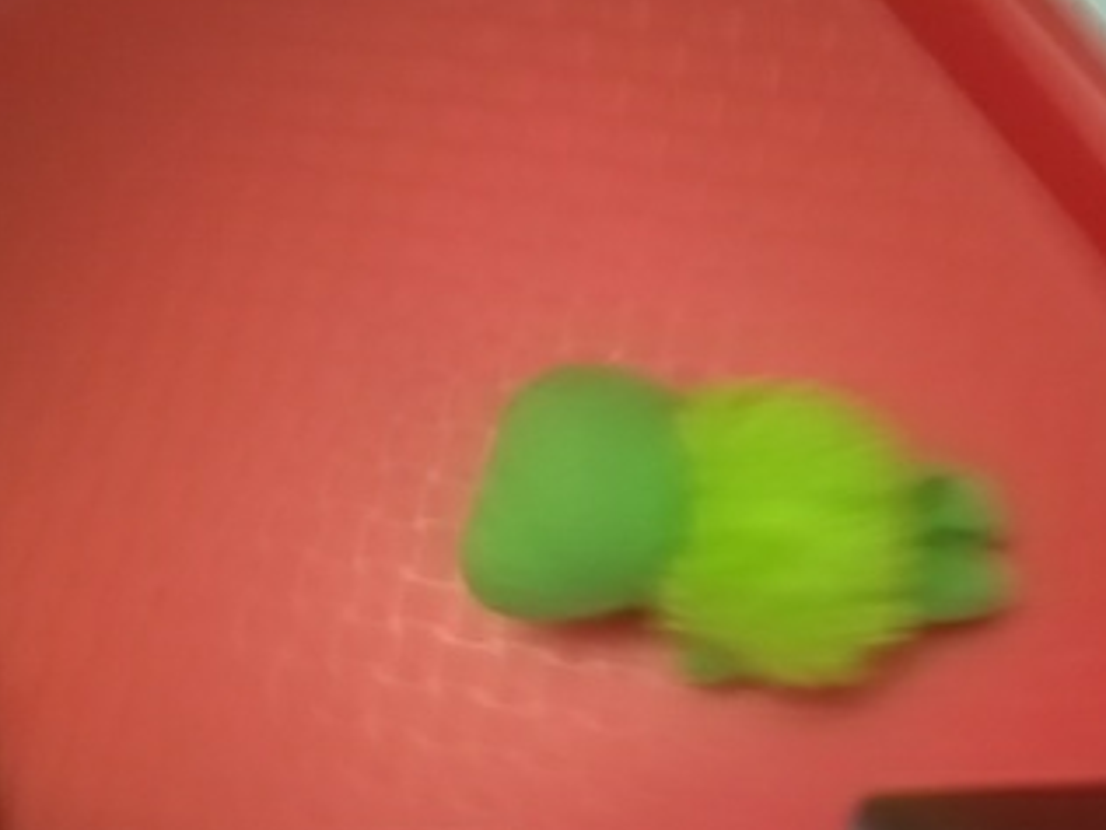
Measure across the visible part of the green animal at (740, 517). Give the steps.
Real size ≈ 4.8 cm
Edge pixels: (727, 680), (752, 383)
Size in pixels = √((752 − 727)² + (680 − 383)²) = 298 px
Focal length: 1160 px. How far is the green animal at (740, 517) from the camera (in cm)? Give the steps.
Distance from the camera = focal length × real size / size in pixels = 1160 × 4.8 / 298 = 18.7 cm
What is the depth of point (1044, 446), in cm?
18.7
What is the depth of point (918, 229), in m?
0.198
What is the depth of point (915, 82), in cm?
20.5
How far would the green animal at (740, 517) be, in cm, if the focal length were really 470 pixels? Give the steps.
Distance from the camera = focal length × real size / size in pixels = 470 × 4.8 / 298 = 7.6 cm
